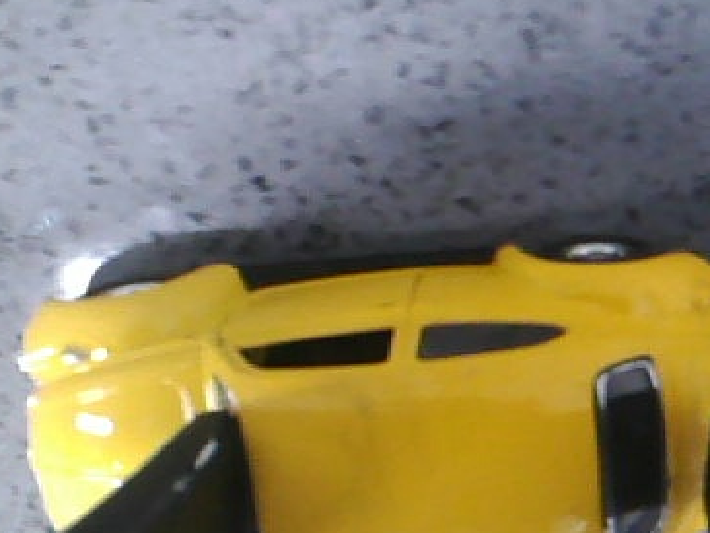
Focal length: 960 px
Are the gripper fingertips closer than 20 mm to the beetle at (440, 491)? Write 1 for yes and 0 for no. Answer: 1
